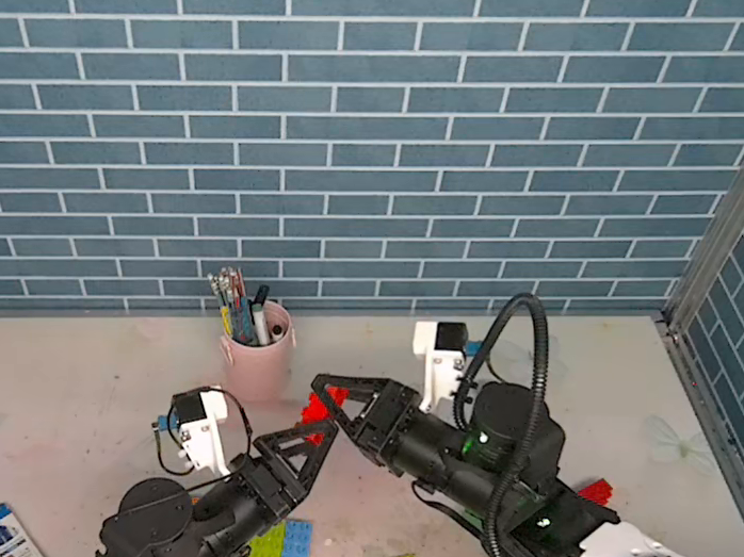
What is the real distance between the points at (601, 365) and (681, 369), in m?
0.13
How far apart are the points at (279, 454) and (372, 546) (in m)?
0.35
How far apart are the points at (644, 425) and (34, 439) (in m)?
0.85
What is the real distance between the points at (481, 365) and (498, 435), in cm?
12.8
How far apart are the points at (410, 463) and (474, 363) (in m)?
0.11
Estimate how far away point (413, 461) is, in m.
0.68
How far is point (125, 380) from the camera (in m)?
1.16
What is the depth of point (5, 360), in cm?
117.6
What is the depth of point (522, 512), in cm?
63.6
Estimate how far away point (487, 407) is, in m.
0.61
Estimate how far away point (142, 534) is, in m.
0.58
